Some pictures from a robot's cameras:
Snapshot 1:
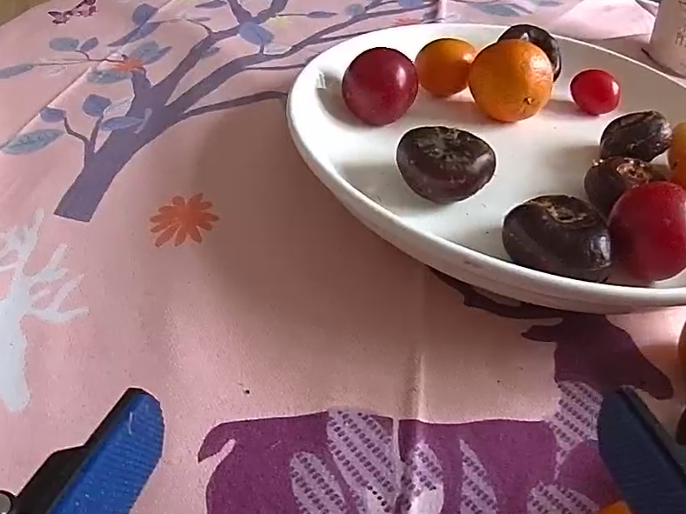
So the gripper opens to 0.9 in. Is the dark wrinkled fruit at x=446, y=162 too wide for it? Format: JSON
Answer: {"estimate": true}
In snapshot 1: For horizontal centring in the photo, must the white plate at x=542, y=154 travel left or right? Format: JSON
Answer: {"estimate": "left"}
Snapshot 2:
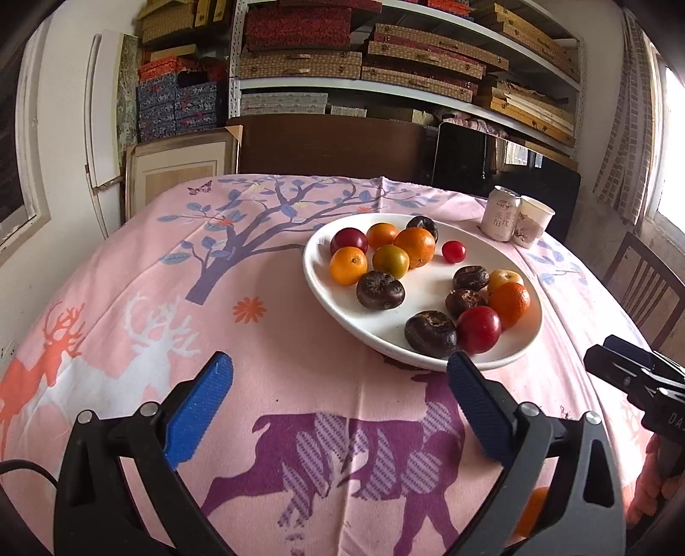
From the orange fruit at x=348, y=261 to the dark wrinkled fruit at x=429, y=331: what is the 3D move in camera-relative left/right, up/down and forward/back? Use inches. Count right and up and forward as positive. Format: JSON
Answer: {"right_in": 2.3, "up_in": -2.2, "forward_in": -2.0}
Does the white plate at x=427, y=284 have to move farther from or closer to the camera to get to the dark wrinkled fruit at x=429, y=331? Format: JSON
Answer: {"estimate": "closer"}
